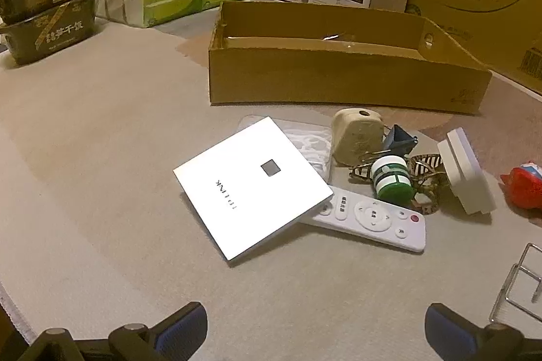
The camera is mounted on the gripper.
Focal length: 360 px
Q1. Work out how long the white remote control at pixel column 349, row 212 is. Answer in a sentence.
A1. It comes to about 8.6 centimeters.

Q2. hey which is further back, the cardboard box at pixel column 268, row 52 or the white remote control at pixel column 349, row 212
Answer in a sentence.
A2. I'd go with the cardboard box.

